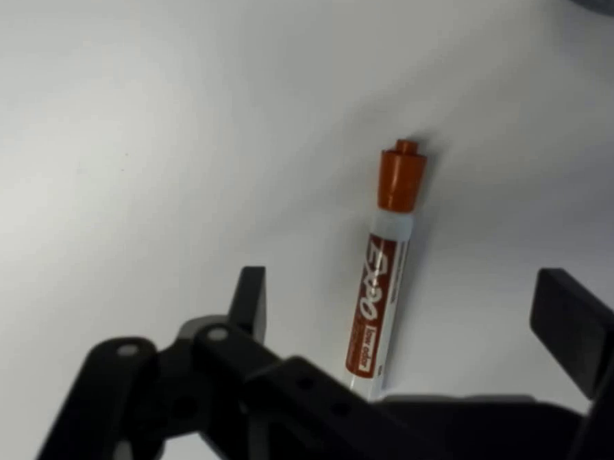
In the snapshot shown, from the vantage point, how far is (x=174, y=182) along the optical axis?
8.87 inches

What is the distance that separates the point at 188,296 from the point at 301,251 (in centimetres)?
5.9

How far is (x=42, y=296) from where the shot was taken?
24.7 cm

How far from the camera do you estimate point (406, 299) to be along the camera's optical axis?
23.0cm

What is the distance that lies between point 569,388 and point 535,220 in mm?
84

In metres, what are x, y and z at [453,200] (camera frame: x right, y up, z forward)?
(0.063, 0.012, 0.216)

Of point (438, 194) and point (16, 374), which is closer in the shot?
point (438, 194)

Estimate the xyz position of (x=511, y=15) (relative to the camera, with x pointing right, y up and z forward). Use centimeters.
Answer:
(7.9, 8.3, 19.5)

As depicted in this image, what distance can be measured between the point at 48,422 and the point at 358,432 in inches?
9.80

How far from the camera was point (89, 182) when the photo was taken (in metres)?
0.23

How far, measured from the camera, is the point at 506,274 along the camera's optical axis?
22.3cm

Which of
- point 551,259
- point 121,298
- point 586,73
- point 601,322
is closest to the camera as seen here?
point 601,322

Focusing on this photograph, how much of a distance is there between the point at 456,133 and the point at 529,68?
36 millimetres

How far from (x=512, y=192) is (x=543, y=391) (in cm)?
9.7

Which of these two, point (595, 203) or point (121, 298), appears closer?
point (595, 203)

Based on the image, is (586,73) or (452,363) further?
(452,363)

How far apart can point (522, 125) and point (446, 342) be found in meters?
0.10

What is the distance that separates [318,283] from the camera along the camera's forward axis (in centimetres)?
23.2

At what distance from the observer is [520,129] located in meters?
0.21

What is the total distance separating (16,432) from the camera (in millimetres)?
271

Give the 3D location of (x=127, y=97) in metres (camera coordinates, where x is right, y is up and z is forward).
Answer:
(-0.078, 0.057, 0.217)

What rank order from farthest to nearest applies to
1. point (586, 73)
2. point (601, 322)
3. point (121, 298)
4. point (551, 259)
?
point (121, 298) → point (551, 259) → point (586, 73) → point (601, 322)

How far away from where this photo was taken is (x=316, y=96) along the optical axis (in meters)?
0.21
